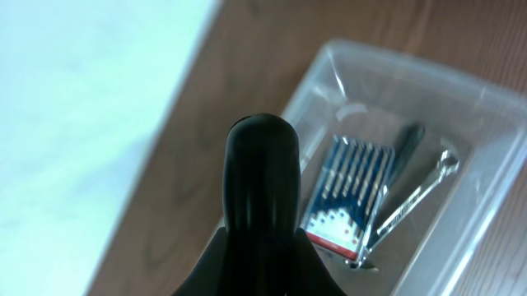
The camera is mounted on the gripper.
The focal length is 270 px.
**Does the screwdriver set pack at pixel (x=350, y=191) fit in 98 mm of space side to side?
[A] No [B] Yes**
B

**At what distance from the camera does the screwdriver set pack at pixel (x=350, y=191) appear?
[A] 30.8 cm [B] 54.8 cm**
A

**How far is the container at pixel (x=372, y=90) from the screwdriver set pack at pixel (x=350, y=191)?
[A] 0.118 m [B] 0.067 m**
A

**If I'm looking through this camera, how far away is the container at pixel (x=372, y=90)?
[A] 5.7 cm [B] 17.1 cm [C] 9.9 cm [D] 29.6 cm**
D

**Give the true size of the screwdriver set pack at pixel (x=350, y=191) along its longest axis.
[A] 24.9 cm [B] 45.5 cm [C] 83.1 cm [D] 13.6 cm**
D

